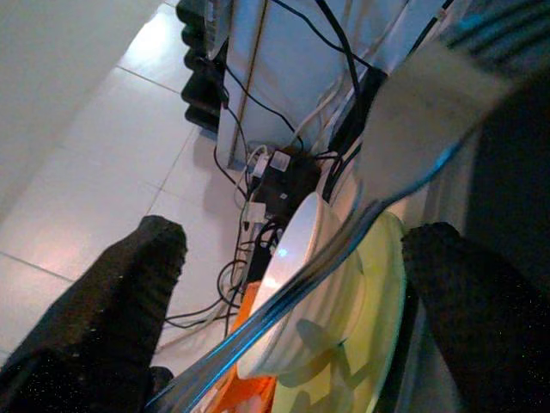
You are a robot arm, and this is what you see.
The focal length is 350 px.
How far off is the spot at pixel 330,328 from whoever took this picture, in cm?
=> About 24.5 cm from the camera.
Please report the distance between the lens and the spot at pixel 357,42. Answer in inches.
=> 17.6 in, roughly.
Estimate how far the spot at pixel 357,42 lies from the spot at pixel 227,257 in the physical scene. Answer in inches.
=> approx 22.8 in
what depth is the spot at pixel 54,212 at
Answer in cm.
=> It's about 82.6 cm away.
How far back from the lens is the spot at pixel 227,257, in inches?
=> The camera is 33.5 in from the spot at pixel 227,257.
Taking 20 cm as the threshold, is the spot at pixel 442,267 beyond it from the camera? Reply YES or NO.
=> NO.
